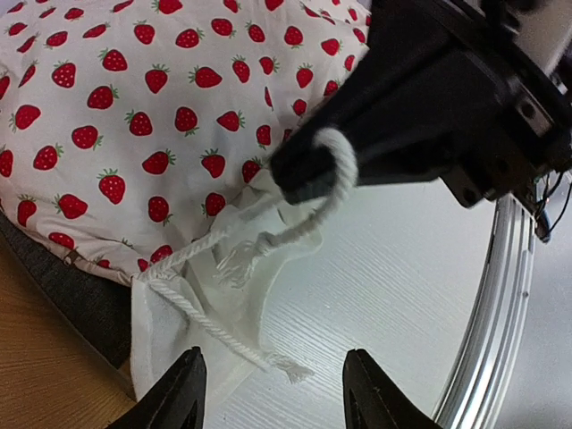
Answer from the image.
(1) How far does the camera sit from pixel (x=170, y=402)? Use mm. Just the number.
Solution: 64
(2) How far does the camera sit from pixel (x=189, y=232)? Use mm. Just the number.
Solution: 188
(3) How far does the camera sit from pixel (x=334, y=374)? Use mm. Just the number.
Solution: 270
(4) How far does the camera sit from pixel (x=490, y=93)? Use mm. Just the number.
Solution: 74
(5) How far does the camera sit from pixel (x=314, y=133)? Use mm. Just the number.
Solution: 94
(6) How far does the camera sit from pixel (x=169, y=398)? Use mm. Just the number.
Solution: 65
